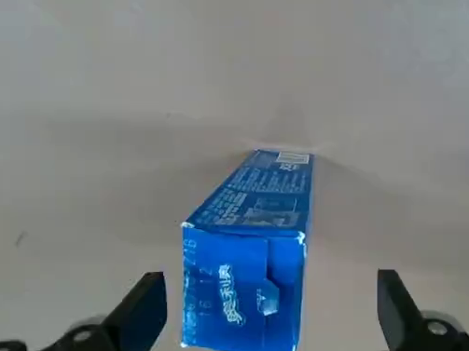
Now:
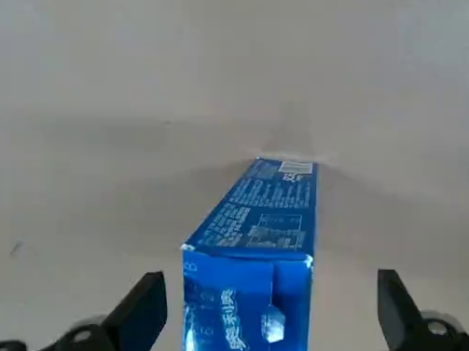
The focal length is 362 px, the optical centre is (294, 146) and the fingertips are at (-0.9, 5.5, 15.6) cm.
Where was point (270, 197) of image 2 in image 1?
[267, 184]
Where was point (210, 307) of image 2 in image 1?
[208, 281]
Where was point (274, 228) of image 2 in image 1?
[269, 210]
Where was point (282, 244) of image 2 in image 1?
[276, 223]
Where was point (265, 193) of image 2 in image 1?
[262, 180]
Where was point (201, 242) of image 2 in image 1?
[200, 221]
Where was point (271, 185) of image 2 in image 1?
[268, 173]
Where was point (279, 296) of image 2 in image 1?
[273, 270]
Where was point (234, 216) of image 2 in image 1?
[232, 200]
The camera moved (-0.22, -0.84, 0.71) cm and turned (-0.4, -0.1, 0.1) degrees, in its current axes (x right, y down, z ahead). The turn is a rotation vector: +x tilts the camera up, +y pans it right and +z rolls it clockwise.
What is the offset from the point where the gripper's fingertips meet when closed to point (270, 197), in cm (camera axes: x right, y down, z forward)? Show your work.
Match in image 1: (267, 184)
Lens distortion: small
Without the rotation = (267, 184) rotated by (0.4, 0.1, -0.1) degrees = (268, 181)
Parallax in y = 181 - 197 = -16 px
Pixels from centre = 181 - 146 = 35 px
Depth = (focal length * move down - pixels from centre * move ahead) / parallax = (362 * (-0.84) - 35 * 0.71) / (-16) = (-304.08 - 24.85) / (-16) = -328.93 / (-16) = 20.6 cm
Right of the camera = (x - centre x) * depth / focal length = (270 - 294) * 20.6 / 362 = -1.4 cm
Down from the camera = (y - centre y) * depth / focal length = (197 - 146) * 20.6 / 362 = 2.9 cm
Offset = (right, down, depth) - fingertips = (-1.4, 2.9, 20.6) - (-0.9, 5.5, 15.6) = (-0.5, -2.6, 5.0) cm
Would the fingertips close on that exact spot? no
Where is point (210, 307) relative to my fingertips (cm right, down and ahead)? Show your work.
Match in image 1: (208, 281)
Lens distortion: small
Without the rotation = (208, 281) rotated by (0.4, 0.1, -0.1) degrees = (209, 278)
Parallax in y = 278 - 307 = -29 px
Pixels from centre = 278 - 146 = 132 px
Depth = (focal length * move down - pixels from centre * move ahead) / parallax = (362 * (-0.84) - 132 * 0.71) / (-29) = (-304.08 - 93.72) / (-29) = -397.8 / (-29) = 13.7 cm
Right of the camera = (x - centre x) * depth / focal length = (210 - 294) * 13.7 / 362 = -3.2 cm
Down from the camera = (y - centre y) * depth / focal length = (307 - 146) * 13.7 / 362 = 6.1 cm
Offset = (right, down, depth) - fingertips = (-3.2, 6.1, 13.7) - (-0.9, 5.5, 15.6) = (-2.3, 0.6, -1.9) cm
Would the fingertips close on that exact spot? maybe
